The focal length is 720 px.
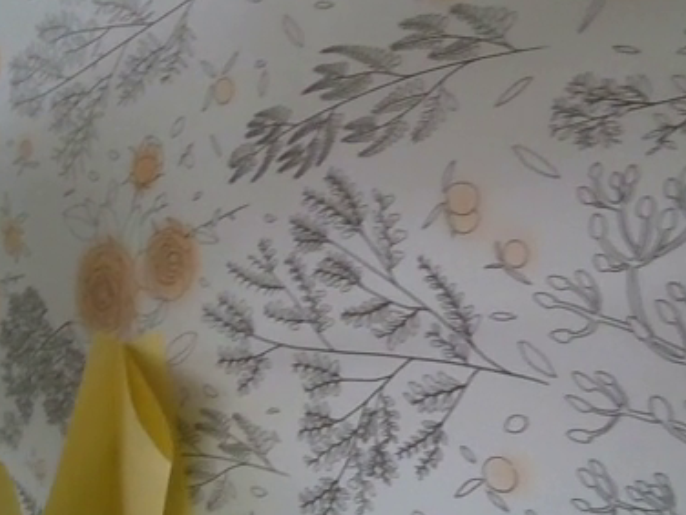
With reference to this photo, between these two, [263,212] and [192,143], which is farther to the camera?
[192,143]

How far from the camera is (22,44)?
32.2cm

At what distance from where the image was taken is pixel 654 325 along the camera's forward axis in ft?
0.509

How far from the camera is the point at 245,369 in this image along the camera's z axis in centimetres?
23.4

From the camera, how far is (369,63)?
0.660 feet

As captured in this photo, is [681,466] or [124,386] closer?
[681,466]

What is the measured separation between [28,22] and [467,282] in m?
0.250

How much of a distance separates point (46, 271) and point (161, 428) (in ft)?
0.349

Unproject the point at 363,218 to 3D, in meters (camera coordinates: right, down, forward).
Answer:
(0.006, -0.011, 0.204)

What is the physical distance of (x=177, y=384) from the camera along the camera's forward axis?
0.839 ft

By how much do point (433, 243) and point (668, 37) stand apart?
0.246 ft

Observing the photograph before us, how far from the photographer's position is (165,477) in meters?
0.240

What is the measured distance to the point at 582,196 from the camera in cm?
16.4

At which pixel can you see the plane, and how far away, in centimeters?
[121,508], 24.7 centimeters

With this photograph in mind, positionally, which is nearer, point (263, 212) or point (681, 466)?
point (681, 466)

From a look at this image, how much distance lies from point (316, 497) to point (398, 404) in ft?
0.142

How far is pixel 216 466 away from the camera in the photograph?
244 millimetres

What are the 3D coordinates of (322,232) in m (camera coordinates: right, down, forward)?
(-0.006, -0.007, 0.213)
